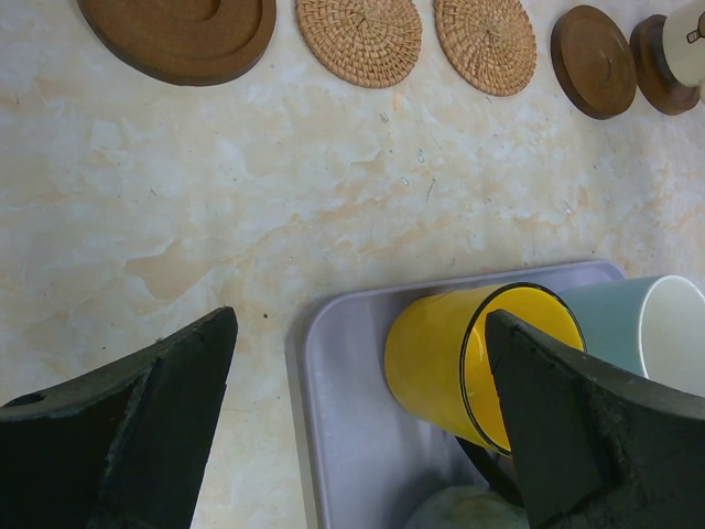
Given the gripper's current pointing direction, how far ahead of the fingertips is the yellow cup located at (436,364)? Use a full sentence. The approach depth from the fingertips to the yellow cup located at (436,364) is about 2.1 cm.
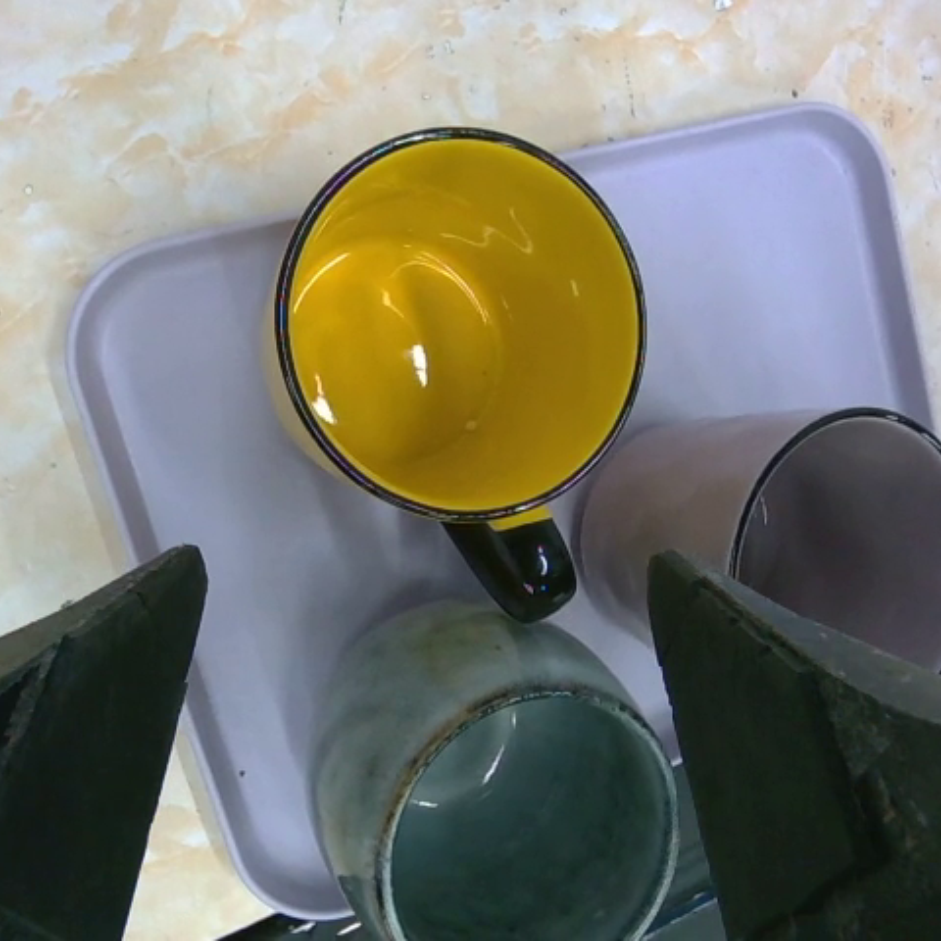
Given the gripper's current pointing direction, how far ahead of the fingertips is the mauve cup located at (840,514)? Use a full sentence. The approach depth from the fingertips to the mauve cup located at (840,514) is about 6.8 cm.
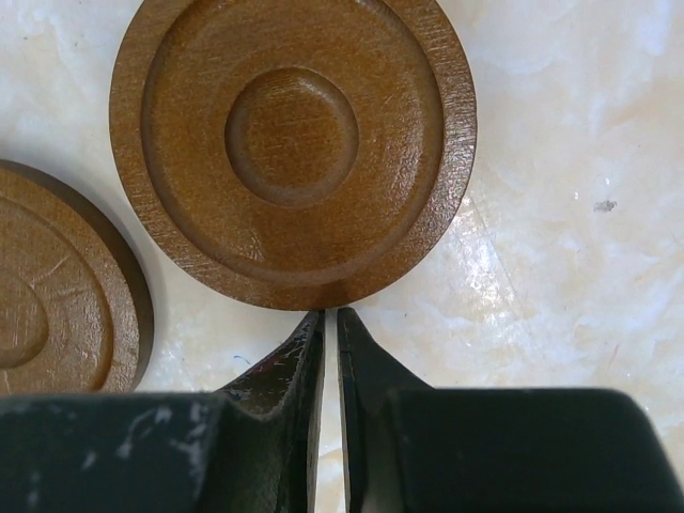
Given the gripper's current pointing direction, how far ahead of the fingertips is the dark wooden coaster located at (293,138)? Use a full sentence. The approach depth from the fingertips to the dark wooden coaster located at (293,138) is about 3.0 cm.
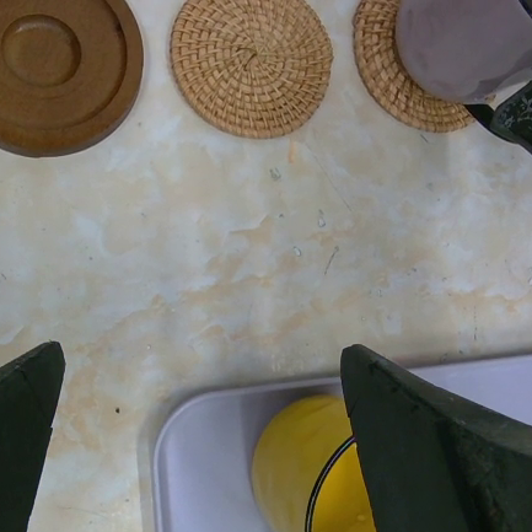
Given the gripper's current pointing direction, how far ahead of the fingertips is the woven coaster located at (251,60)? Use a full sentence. The approach depth from the fingertips to the woven coaster located at (251,60) is about 20.1 cm.
